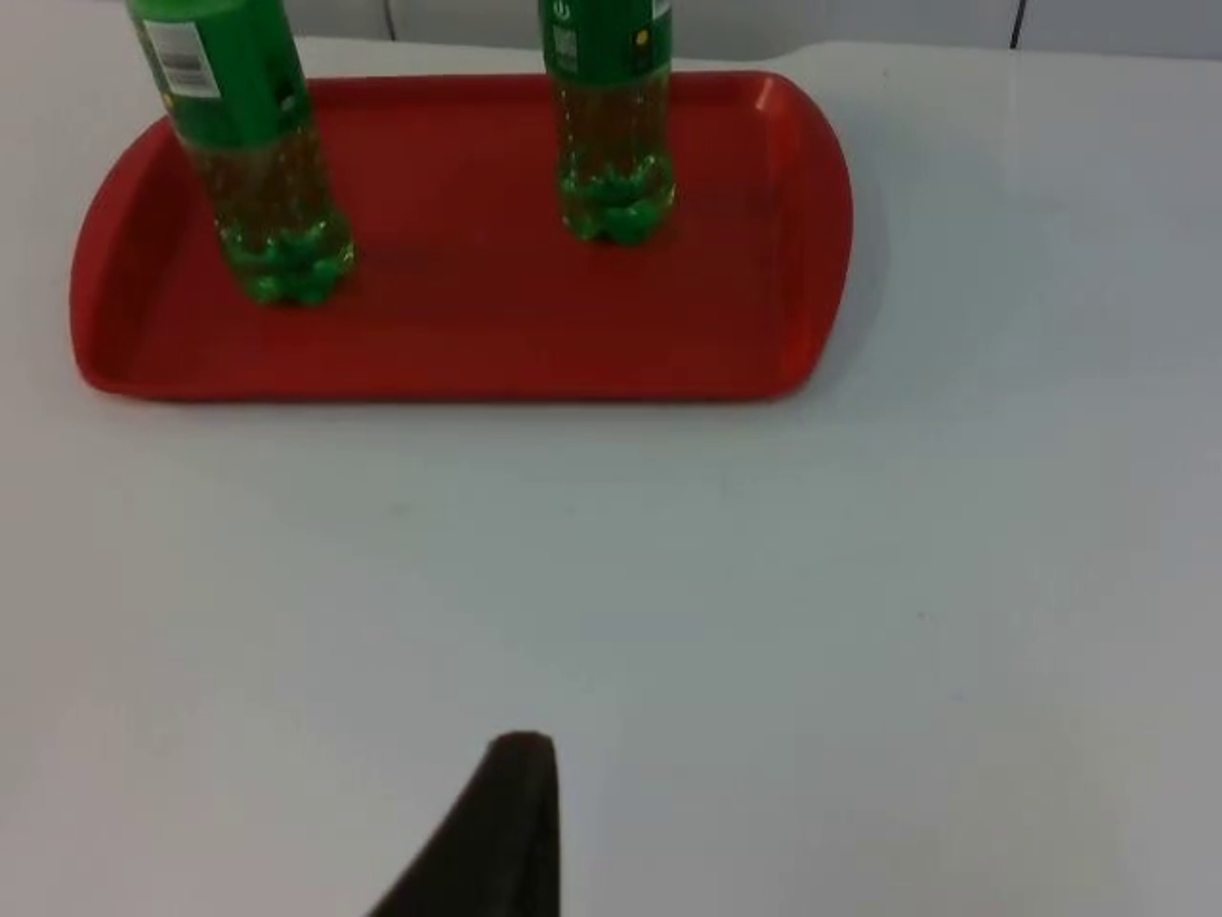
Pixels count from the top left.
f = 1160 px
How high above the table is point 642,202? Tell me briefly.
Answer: Its height is 2.6 centimetres.
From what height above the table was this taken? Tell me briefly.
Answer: The camera is at 38.4 centimetres.
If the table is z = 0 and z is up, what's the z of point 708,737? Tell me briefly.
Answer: It's 0.0 centimetres up.
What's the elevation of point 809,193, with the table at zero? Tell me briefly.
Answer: It's 2.3 centimetres up.
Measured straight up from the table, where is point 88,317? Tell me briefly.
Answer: Its height is 2.5 centimetres.
